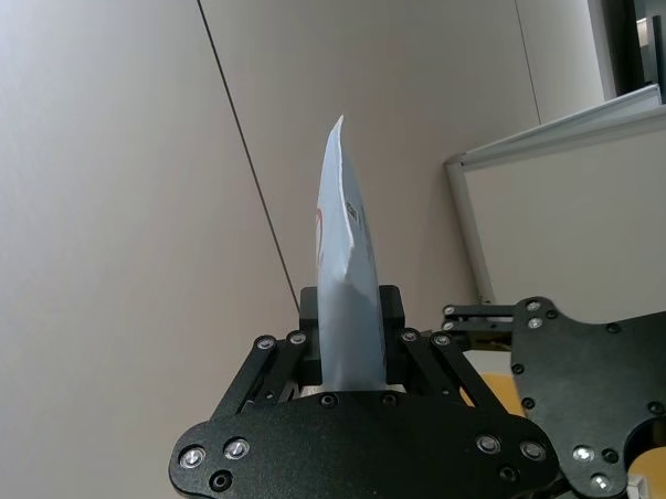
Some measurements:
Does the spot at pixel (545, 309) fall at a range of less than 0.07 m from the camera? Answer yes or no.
No
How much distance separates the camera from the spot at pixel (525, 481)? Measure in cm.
Depth: 10.1 cm.
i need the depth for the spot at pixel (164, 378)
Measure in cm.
Close to 46.4 cm.
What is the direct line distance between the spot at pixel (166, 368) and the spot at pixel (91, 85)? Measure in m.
Best guess: 0.293 m.
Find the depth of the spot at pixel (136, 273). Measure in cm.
44.1 cm from the camera.
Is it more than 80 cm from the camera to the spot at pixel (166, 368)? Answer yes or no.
No
